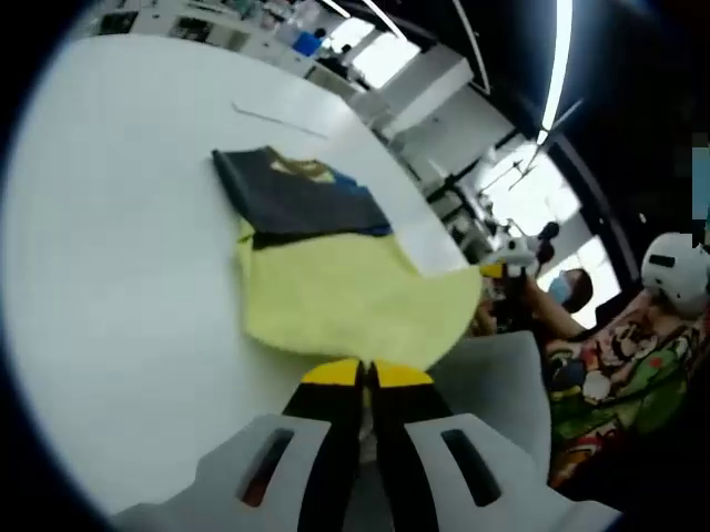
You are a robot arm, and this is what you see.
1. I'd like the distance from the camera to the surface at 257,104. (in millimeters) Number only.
416
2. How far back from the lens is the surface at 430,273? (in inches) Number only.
20.8
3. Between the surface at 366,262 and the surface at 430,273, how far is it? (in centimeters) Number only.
24.0
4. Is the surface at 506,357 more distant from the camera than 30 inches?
no
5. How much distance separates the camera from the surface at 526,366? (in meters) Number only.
0.258
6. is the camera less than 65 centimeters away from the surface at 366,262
yes
